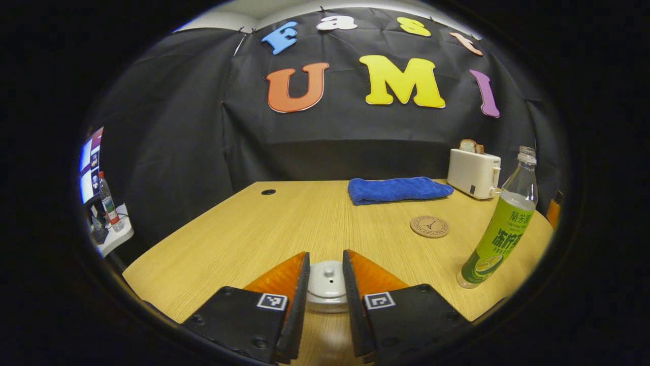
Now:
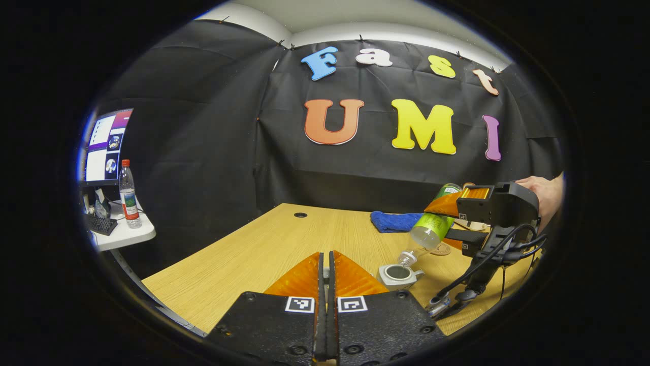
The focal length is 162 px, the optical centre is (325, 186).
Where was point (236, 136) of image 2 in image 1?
[202, 124]
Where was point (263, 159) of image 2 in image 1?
[233, 141]
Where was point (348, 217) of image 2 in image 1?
[321, 189]
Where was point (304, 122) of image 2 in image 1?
[267, 95]
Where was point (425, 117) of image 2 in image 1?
[402, 70]
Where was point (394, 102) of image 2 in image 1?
[362, 59]
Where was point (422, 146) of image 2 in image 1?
[403, 100]
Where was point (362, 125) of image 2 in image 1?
[329, 86]
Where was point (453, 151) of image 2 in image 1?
[441, 105]
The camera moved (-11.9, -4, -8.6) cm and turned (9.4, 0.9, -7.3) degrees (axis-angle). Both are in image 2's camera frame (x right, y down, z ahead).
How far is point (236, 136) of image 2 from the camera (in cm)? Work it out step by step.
In image 1: (202, 124)
Lens distortion: too large to triangulate
Depth by eye ≈ 69.4 cm
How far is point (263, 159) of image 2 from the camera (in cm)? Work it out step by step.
In image 1: (233, 141)
Lens distortion: too large to triangulate
Depth by eye ≈ 82.1 cm
